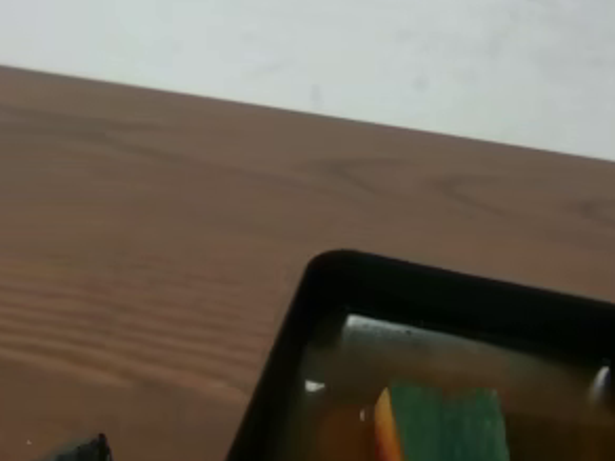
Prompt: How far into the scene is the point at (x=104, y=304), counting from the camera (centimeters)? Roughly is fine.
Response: I'd say 37 cm.

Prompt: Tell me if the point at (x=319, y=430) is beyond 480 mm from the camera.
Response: Nope.

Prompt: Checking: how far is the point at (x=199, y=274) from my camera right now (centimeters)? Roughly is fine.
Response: About 40 cm.

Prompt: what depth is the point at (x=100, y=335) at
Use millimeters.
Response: It's roughly 348 mm from the lens.

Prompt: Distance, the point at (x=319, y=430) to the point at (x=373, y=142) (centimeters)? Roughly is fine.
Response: ~31 cm

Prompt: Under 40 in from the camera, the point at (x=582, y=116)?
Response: Yep.

